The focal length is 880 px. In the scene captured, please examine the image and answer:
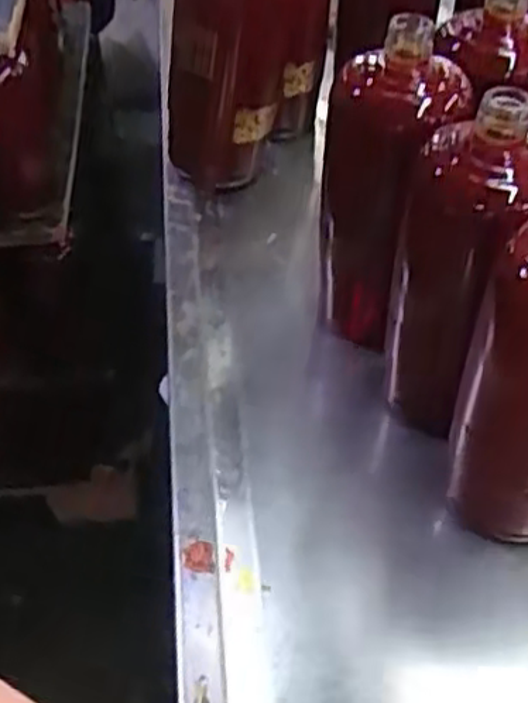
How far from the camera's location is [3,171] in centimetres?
97.1

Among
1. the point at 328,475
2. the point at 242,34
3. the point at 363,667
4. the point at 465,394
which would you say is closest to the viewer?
the point at 363,667

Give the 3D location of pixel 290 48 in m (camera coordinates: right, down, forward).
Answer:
(0.021, -0.229, 0.704)

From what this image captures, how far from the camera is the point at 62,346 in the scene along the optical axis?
46.05 inches

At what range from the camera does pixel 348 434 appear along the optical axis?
54.8 centimetres

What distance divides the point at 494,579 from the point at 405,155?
255mm

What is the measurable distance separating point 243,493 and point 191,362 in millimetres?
118

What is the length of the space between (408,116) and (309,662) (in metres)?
0.305

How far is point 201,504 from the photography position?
0.485m

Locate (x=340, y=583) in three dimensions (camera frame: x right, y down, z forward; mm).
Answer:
(41, 124, 458)

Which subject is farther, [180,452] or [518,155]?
[180,452]

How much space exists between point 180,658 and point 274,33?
1.552 feet

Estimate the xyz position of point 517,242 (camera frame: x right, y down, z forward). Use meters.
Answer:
(0.115, -0.049, 0.404)

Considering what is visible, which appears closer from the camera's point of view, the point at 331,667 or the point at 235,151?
the point at 331,667

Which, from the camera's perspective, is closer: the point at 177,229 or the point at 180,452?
the point at 180,452

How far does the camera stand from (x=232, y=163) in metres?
0.731

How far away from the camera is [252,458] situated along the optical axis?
520 millimetres

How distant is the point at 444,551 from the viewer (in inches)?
18.57

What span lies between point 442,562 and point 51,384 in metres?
0.818

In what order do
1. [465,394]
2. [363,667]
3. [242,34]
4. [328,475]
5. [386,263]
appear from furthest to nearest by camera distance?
[242,34] > [386,263] > [328,475] > [465,394] > [363,667]

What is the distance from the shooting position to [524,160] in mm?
434

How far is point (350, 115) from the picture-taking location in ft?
1.737

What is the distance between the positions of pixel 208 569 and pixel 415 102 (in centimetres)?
27.9
